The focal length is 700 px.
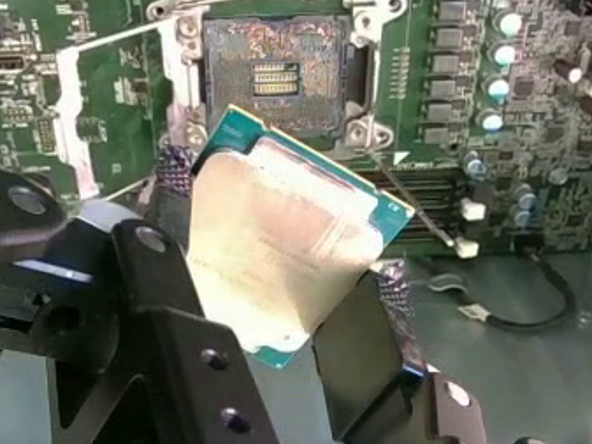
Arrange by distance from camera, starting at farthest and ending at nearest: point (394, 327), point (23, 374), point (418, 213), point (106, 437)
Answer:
point (418, 213) → point (23, 374) → point (394, 327) → point (106, 437)

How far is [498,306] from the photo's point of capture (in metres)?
0.321

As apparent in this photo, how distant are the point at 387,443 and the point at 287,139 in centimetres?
6.1

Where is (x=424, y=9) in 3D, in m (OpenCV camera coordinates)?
(0.050, -0.083, 0.293)

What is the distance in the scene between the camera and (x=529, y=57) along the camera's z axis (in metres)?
0.306

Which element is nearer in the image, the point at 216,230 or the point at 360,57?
the point at 216,230

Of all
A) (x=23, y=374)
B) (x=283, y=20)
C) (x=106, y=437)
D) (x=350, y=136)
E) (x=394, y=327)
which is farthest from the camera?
(x=350, y=136)

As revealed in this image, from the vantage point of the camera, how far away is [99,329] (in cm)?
10.4

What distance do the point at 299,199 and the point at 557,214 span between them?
236 millimetres

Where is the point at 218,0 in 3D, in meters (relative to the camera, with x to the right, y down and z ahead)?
(-0.031, -0.086, 0.281)

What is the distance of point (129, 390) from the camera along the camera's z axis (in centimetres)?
8.5

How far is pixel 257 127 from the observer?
13.9 centimetres

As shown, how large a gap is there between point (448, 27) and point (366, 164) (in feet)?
0.217

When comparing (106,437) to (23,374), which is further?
(23,374)

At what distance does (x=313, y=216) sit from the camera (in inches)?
5.69

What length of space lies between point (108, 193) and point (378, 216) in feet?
0.665

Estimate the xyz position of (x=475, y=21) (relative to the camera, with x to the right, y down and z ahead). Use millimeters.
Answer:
(70, -79, 297)

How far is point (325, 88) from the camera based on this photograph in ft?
0.994

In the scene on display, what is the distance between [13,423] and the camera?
0.779 ft

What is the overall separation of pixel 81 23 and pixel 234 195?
0.178 metres

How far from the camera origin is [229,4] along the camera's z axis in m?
0.283

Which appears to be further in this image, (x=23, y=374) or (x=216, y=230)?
(x=23, y=374)

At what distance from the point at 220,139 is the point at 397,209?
0.039 m
